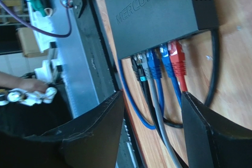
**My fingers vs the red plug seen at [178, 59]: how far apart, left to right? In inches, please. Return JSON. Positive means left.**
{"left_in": -1.0}

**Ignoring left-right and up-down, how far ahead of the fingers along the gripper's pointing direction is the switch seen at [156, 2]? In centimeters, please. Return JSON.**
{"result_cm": 8.2}

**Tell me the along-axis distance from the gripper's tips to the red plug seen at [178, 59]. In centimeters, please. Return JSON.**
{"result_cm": 4.4}

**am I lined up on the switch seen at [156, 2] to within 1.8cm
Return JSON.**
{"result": false}

